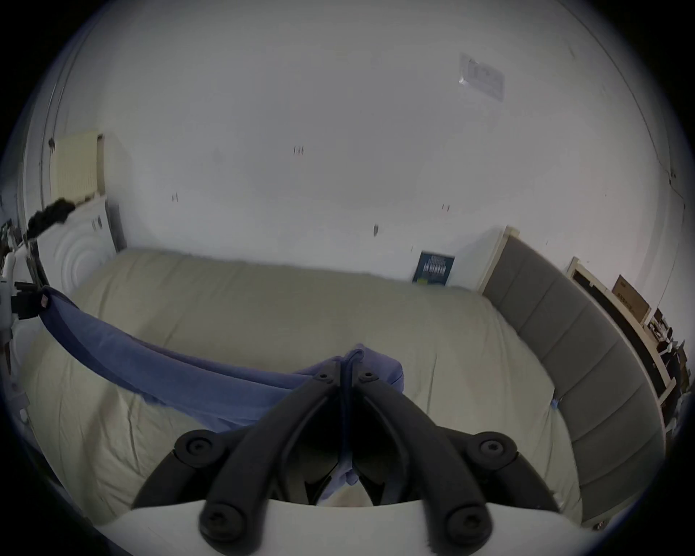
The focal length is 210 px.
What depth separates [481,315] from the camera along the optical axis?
0.671 meters

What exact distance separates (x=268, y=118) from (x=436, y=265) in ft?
3.067

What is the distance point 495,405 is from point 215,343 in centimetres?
72.2

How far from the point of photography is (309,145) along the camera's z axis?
2.102 ft

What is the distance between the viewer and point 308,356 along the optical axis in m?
0.463

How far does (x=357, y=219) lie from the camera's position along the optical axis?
79.0 centimetres

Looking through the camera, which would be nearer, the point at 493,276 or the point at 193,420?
the point at 193,420

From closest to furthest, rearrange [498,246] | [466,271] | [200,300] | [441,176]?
[200,300], [441,176], [498,246], [466,271]

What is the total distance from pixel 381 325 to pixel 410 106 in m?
0.771

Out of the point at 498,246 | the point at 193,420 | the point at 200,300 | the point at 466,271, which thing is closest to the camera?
the point at 193,420

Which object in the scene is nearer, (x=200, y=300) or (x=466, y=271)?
(x=200, y=300)

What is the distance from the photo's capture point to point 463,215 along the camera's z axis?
0.759m

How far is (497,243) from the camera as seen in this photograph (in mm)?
786

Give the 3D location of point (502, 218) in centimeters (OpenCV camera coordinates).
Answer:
(71.2, -27.6, 74.4)

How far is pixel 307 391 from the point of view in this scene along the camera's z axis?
0.079 meters

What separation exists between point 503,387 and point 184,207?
1394 mm

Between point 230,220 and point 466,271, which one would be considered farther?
point 466,271

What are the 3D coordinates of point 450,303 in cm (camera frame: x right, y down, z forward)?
(39.9, 9.8, 73.0)

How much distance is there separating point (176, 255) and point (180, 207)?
233mm

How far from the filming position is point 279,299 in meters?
0.631

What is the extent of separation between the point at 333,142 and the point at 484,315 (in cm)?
85.3

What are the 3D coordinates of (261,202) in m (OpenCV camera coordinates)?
(-0.346, -0.306, 0.749)

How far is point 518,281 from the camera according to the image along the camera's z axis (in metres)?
0.613
